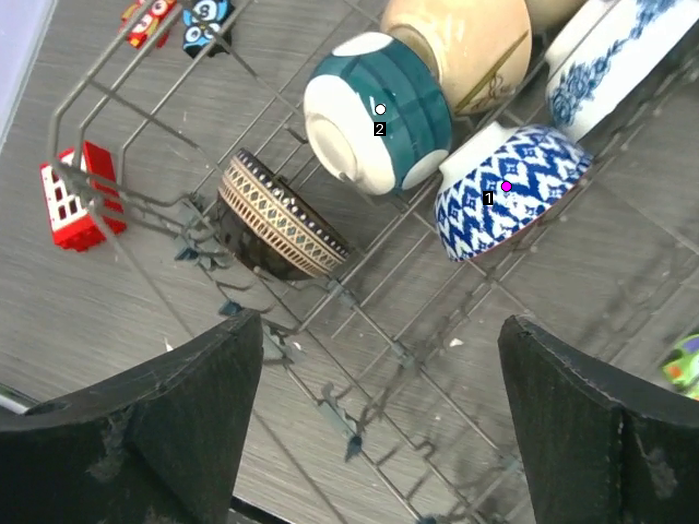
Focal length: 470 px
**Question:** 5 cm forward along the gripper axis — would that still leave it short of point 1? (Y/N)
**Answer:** Y

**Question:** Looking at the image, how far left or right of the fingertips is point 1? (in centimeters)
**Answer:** right by 7.1 cm

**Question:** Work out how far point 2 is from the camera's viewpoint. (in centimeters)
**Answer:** about 29.5 cm

